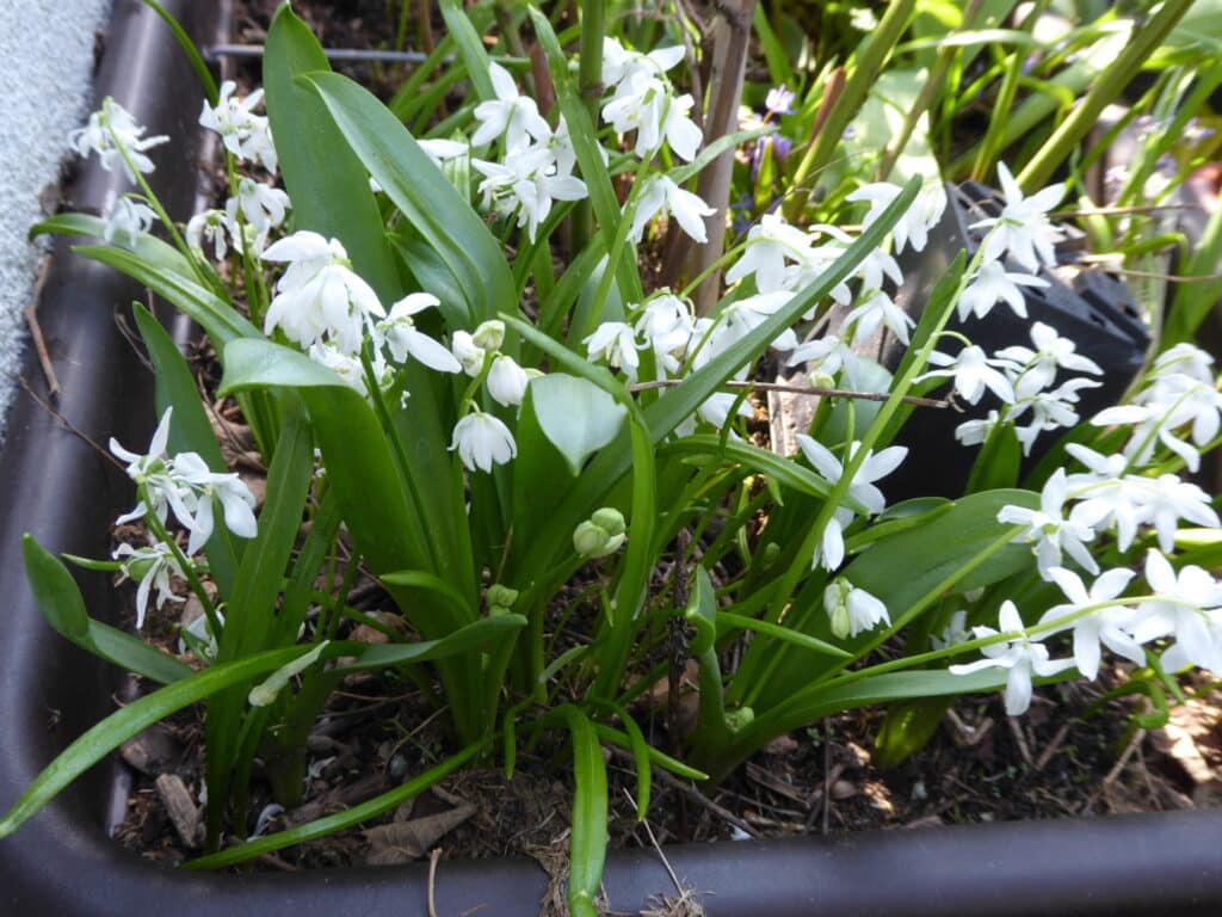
**Question:** What is the maximum extent of the twig located at 809,392? Use centimeters. Just the number.
**Answer:** 7.6

**Question:** In the real world, how long is the flower cluster located at 523,157? Use centimeters. Just the number.
**Answer:** 4.4

**Question:** Quick check: width of the twig located at 809,392? Use centimeters. Just the number.
**Answer:** 0.2

